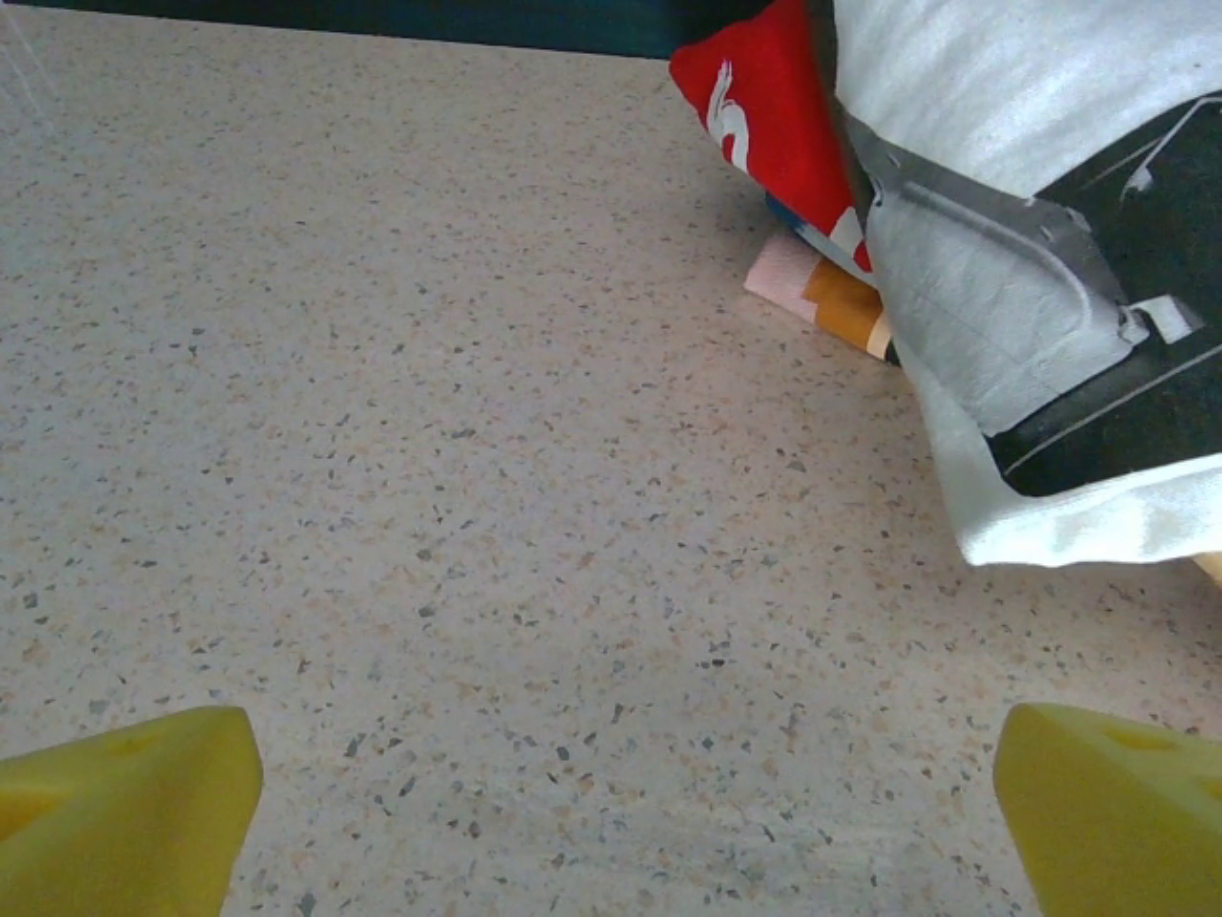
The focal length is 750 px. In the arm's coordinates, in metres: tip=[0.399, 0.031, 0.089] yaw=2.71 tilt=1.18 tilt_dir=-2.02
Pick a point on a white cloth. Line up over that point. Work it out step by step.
White cloth: pixel (1012, 90)
Going straight down, the gripper lands at: (610, 888)
Offset right in the picture ≈ 0.079 m
Offset up in the picture ≈ 0.120 m
Picture right, in the arm's axes = (cos(yaw), sin(yaw)) = (cos(2.71), sin(2.71)) = (-0.908, 0.418)
Picture up, in the arm's axes = (-sin(yaw), cos(yaw)) = (-0.418, -0.908)
Move = offset right · picture right + offset up · picture up = 0.079 · (-0.908, 0.418) + 0.120 · (-0.418, -0.908) = (-0.122, -0.076) m
New position = tip + move = (0.399, 0.031) + (-0.122, -0.076) = (0.277, -0.045) m
Distance to move = √((-0.122)² + (-0.076)²) = 0.144 m
Lined up before moving (within 0.02 m)? 0.144 ≥ 0.02, so no
